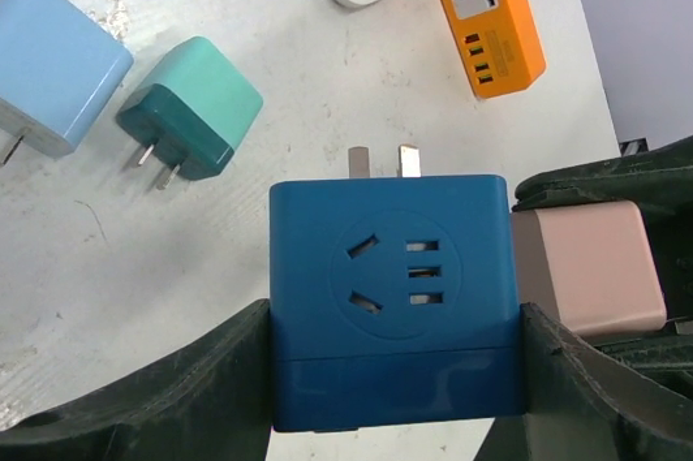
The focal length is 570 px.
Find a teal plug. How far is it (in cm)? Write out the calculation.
Position in the image: (189, 111)
Edges: (153, 154), (237, 70)
Size in the image = √((237 − 153)² + (154 − 70)²) = 119 px
Actual size ≈ 4.9 cm
Depth = focal length × actual size ÷ size in the image = 570 × 4.9 ÷ 119 = 23.5 cm
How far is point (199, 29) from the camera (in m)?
0.26
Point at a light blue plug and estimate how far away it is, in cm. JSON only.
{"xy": [37, 65], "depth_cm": 18.0}
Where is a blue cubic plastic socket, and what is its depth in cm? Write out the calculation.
Position in the image: (392, 289)
Edges: (271, 307), (517, 298)
Size in the image = √((517 − 271)² + (307 − 298)²) = 246 px
Actual size ≈ 5.7 cm
Depth = focal length × actual size ÷ size in the image = 570 × 5.7 ÷ 246 = 13.2 cm
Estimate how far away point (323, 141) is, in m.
0.31
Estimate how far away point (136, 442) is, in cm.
7.2
